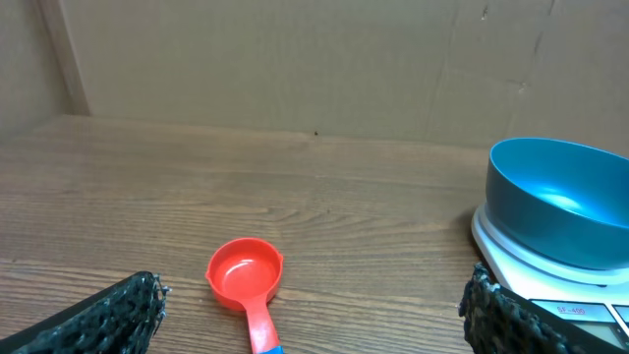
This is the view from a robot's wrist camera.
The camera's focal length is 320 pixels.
Input: Would turning the camera to the left make the white scale seen at column 582, row 294 drift toward the edge of the frame?
Output: yes
Input: Viewed in portrait after a clockwise quarter-turn, does the round deep-blue bowl seen at column 557, row 181 lie toward the bottom or top?
Output: bottom
Input: A hand reaching in from which edge of the photo is less likely to knock the round deep-blue bowl seen at column 557, row 181, right or left?
Output: left
